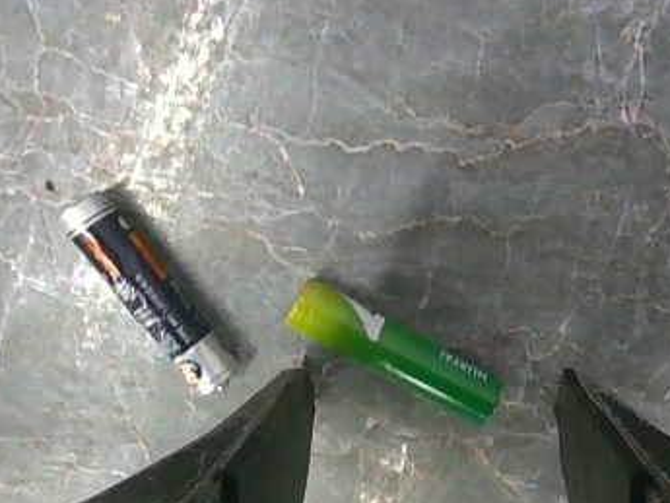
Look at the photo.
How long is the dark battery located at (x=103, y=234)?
1.7 inches.
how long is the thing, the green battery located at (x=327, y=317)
1.7 inches.
